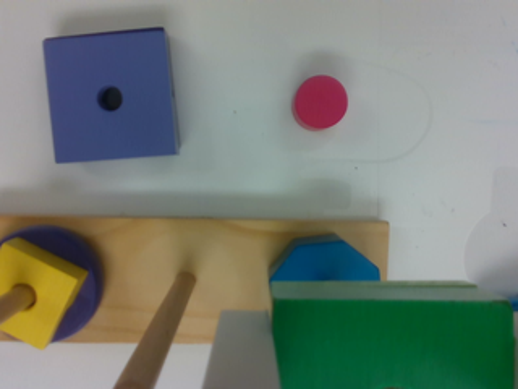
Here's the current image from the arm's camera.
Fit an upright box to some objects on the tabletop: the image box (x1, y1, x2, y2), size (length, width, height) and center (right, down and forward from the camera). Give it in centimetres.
blue square block: [44, 28, 178, 164]; [8.0, 8.0, 2.6]; [-9.6, -6.5, 33.7] cm

